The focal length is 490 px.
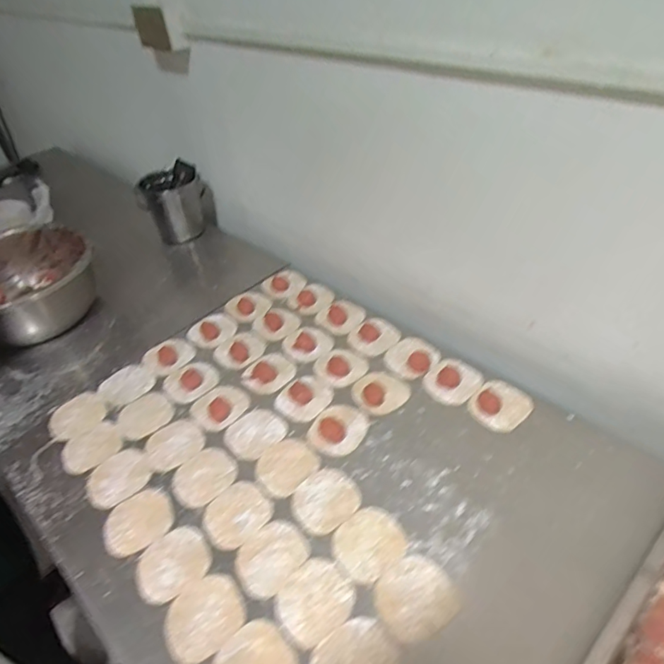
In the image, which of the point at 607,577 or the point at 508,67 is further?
the point at 508,67

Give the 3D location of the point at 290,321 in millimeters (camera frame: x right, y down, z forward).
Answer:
(-75, -19, 901)

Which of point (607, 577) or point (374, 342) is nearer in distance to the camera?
point (607, 577)

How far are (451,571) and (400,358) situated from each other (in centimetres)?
33.6

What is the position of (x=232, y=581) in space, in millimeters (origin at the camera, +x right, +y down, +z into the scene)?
(-115, 288, 572)

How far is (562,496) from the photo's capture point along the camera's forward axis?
605mm

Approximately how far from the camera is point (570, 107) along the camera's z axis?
0.752 m

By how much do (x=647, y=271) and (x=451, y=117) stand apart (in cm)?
40.4

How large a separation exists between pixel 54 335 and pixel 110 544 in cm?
50.7

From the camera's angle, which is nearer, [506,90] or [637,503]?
[637,503]

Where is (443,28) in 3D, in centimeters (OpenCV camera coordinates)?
(19.4, -53.0, 86.4)

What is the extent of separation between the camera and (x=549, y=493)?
61.1cm

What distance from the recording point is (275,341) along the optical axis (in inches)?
34.24

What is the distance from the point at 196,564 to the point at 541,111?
807 mm

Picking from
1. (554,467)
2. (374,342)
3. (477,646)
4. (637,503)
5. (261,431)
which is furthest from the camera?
(374,342)

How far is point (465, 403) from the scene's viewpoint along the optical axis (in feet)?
2.401

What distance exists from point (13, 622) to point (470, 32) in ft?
5.540

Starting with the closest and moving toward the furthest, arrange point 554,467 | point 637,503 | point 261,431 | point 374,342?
point 637,503
point 554,467
point 261,431
point 374,342

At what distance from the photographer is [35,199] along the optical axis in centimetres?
116.1

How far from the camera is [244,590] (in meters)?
0.560

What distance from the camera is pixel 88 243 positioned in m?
0.982

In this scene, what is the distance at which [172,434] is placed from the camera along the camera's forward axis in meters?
0.739

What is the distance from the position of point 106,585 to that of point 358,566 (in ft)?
0.976
